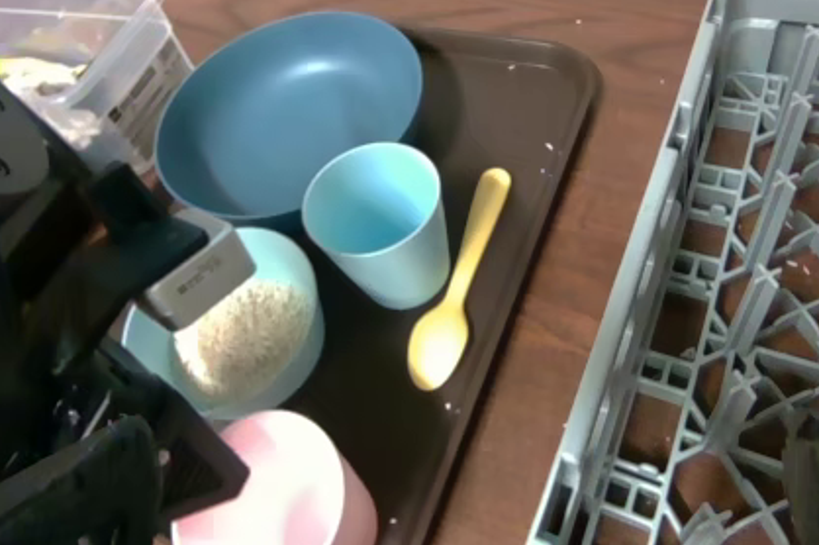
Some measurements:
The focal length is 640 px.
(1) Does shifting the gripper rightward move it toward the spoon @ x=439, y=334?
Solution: no
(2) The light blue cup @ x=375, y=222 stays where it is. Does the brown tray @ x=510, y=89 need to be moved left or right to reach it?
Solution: left
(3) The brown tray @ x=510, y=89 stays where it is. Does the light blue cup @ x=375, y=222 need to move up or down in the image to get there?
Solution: up
